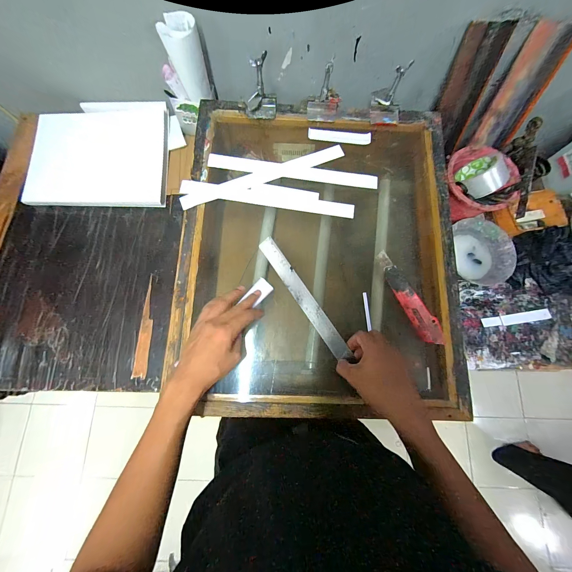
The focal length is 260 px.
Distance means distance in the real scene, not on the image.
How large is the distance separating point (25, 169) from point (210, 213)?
489 mm

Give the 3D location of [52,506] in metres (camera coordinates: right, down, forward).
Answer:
(-1.084, 1.022, 1.188)

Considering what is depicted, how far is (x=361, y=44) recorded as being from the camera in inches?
20.65

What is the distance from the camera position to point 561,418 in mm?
1266

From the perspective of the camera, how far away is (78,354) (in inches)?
21.96

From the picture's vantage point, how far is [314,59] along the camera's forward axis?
550 millimetres

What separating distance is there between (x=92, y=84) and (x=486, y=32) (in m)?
1.07

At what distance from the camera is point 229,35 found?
511 millimetres

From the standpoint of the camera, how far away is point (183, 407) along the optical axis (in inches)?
12.90

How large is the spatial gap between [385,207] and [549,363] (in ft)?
1.64

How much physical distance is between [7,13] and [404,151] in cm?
101.2

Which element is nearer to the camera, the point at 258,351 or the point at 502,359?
the point at 258,351

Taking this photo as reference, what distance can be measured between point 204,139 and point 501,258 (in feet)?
2.27

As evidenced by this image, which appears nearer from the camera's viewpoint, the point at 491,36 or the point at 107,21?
the point at 491,36

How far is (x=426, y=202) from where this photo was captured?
51.3cm

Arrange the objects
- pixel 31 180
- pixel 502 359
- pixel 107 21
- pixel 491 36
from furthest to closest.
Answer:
1. pixel 107 21
2. pixel 31 180
3. pixel 502 359
4. pixel 491 36

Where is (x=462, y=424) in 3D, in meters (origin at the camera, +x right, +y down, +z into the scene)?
(0.866, 0.678, 1.255)

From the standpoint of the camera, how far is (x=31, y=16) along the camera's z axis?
65.7 centimetres

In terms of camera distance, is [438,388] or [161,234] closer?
[438,388]

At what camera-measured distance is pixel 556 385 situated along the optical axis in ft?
4.28

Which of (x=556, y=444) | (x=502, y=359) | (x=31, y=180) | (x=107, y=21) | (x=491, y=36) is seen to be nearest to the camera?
(x=491, y=36)

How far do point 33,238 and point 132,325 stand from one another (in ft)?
1.10

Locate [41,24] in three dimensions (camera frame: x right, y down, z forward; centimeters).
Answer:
(-64.6, -69.2, 67.8)
